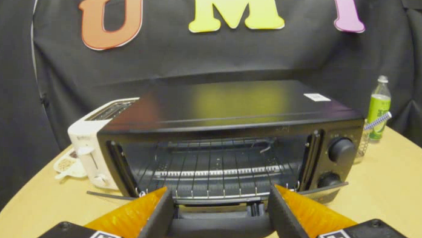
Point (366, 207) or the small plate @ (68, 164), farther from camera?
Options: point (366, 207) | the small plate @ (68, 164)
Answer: the small plate @ (68, 164)
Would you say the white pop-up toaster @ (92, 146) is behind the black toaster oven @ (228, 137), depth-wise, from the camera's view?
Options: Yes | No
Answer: Yes
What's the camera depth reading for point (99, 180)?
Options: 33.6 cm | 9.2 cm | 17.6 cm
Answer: 33.6 cm
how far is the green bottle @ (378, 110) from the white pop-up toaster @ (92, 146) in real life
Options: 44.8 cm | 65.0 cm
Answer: 65.0 cm
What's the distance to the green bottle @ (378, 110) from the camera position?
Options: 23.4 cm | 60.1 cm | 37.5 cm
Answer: 37.5 cm
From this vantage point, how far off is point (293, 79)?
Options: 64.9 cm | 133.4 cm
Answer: 64.9 cm
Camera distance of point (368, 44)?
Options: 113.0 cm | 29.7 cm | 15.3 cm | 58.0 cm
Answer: 58.0 cm
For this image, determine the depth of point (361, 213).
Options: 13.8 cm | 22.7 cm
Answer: 22.7 cm
